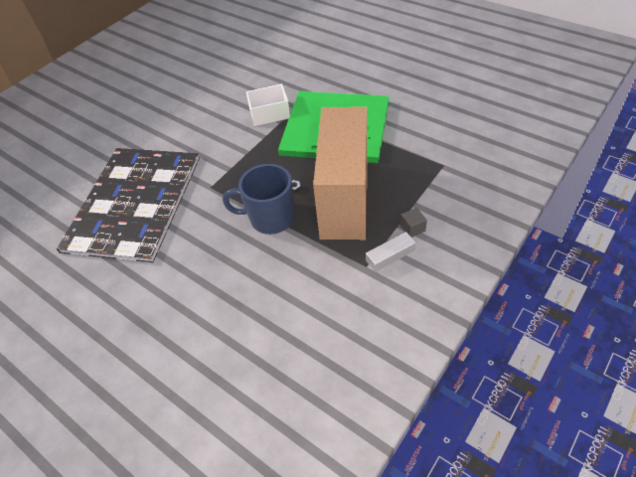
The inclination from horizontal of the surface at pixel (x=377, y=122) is 0°.
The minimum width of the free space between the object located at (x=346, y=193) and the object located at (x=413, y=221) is 53 mm.
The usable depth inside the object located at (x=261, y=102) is 39 mm.
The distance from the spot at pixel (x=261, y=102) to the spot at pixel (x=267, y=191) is 261 mm.
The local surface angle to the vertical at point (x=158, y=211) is 90°.
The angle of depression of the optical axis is 51°.
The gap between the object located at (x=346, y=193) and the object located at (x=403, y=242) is 33 mm.
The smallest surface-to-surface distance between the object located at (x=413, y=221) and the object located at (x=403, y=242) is 7 mm.
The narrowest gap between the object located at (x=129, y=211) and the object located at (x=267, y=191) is 101 mm.
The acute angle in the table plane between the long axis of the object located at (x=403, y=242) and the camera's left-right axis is 30°.
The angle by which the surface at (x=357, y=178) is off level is 0°.
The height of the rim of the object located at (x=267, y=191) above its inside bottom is 72 mm.
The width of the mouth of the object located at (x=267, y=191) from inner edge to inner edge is 72 mm.
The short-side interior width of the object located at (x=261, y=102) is 52 mm.
